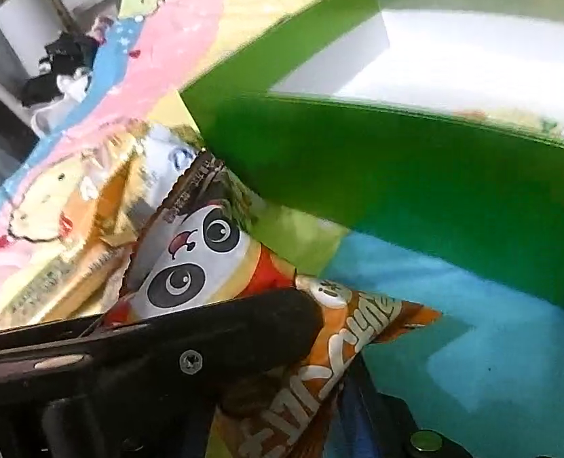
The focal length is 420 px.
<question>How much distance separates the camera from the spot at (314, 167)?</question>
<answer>7.2 in</answer>
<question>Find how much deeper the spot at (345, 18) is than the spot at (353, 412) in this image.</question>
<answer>7.6 in</answer>
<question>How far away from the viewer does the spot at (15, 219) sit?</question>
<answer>13.3 in</answer>
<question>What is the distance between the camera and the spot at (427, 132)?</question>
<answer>4.8 in</answer>
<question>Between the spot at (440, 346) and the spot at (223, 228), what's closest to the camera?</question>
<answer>the spot at (223, 228)</answer>
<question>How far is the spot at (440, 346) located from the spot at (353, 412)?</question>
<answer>2.7 in</answer>
